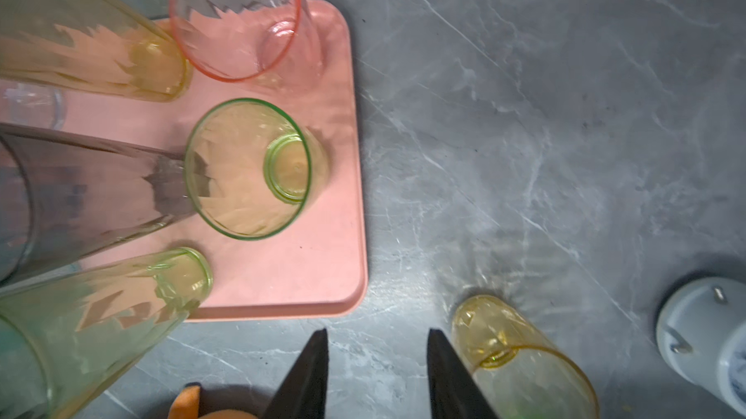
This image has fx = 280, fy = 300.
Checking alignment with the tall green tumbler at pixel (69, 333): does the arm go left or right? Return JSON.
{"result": "left"}

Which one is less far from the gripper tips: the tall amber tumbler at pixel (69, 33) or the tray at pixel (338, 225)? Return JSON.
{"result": "tray"}

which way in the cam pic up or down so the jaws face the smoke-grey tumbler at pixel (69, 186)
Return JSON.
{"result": "up"}

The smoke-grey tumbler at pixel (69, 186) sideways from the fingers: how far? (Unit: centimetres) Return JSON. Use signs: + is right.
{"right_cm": -16.3}

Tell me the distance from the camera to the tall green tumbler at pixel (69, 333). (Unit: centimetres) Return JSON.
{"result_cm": 15.7}

